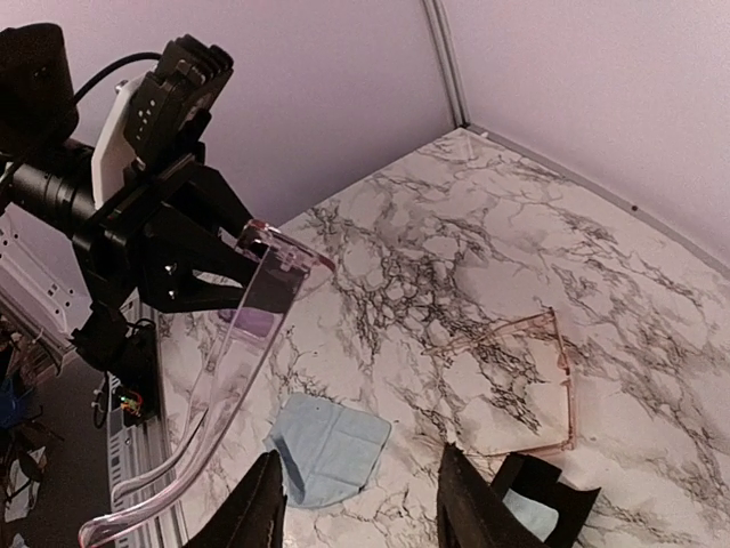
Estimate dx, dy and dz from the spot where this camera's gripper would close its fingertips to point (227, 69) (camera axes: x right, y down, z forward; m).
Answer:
(-0.052, -0.132, 0.043)

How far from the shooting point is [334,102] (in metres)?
0.689

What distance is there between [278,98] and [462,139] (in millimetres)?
361

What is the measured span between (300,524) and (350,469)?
0.256ft

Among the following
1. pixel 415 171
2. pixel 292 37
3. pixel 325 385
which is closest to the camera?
pixel 325 385

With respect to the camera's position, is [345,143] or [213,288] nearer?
[213,288]

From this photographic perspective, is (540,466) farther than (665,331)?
No

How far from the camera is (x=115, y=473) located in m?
0.439

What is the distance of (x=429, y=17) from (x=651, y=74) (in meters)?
0.465

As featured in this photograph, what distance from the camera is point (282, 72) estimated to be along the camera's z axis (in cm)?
62.0

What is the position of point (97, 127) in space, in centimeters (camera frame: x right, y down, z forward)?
(-42.4, -23.6, 52.2)

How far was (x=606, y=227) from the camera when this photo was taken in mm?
463

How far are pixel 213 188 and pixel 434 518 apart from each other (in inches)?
12.73

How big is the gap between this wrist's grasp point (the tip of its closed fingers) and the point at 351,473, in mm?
307

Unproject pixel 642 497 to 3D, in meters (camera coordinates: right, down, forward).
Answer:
(0.253, 0.199, 0.242)

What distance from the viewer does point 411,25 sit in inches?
26.20

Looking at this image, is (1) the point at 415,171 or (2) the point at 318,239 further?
(1) the point at 415,171

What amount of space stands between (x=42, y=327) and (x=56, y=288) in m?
0.362

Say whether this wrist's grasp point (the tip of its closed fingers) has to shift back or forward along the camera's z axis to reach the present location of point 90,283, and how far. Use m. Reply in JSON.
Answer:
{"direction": "forward", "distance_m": 0.074}

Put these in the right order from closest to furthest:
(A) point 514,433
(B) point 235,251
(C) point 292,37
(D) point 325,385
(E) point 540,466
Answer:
(B) point 235,251
(E) point 540,466
(A) point 514,433
(D) point 325,385
(C) point 292,37

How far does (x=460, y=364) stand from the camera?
409 mm

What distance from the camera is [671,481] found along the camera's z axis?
0.238 meters

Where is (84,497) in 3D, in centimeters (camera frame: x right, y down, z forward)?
(-40.0, 33.4, 42.0)

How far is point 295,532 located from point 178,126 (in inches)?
14.60

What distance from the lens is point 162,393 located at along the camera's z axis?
521mm

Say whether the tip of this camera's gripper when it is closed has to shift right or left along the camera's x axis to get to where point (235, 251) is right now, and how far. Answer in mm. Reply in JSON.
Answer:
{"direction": "left", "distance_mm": 60}

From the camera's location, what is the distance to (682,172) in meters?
0.376
